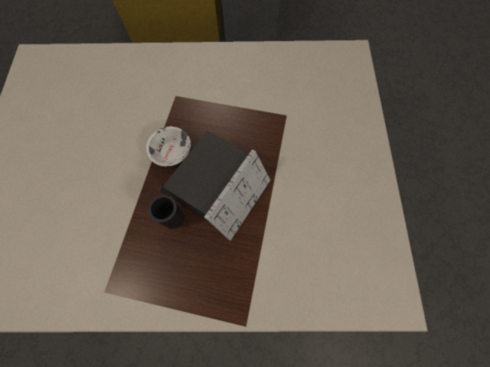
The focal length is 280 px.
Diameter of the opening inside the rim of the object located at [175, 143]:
3.1 in
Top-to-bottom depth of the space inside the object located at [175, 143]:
0.9 in
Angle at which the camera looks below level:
70 deg
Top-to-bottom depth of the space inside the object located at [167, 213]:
2.8 in
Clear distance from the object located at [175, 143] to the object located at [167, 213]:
3.0 in
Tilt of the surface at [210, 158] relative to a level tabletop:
0 deg
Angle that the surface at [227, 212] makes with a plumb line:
23 deg
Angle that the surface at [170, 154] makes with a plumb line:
90 deg
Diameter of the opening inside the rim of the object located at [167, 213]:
1.5 in
